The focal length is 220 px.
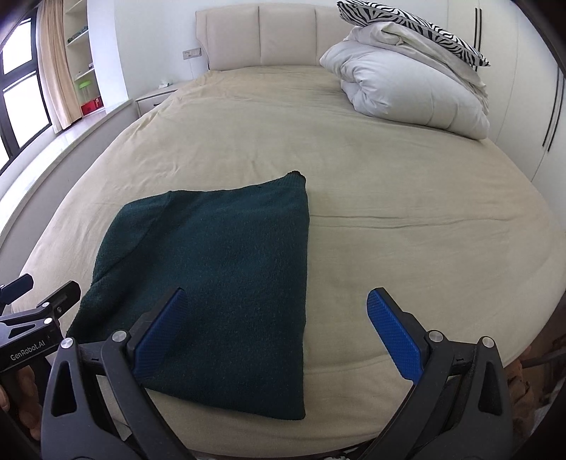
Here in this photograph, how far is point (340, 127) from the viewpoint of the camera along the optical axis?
48.7 cm

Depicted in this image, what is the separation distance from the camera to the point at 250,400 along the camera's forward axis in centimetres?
12.0

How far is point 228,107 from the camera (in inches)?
24.12

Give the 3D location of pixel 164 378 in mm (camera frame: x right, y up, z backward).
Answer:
(-87, -119, -126)

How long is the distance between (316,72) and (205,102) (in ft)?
3.008

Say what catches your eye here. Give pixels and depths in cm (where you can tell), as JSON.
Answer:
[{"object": "wardrobe", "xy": [523, 88]}, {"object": "folded white duvet", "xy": [410, 92], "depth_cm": 44.1}, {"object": "zebra-print pillow", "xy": [417, 25]}]

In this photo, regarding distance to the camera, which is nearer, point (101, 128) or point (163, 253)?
point (163, 253)

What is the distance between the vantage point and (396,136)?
469 millimetres

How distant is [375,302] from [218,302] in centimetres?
12.2

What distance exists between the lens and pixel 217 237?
21.6cm

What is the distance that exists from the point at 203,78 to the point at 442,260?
155.8cm

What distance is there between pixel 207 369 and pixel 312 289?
0.125 metres

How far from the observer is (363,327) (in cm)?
18.1

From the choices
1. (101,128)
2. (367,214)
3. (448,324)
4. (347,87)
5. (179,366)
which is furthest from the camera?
(101,128)

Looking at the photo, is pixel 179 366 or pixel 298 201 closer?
pixel 179 366

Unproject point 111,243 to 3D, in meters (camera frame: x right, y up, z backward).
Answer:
(-0.190, -0.019, -0.203)

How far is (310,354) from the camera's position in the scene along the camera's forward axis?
0.168 metres

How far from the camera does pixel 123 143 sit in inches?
19.26
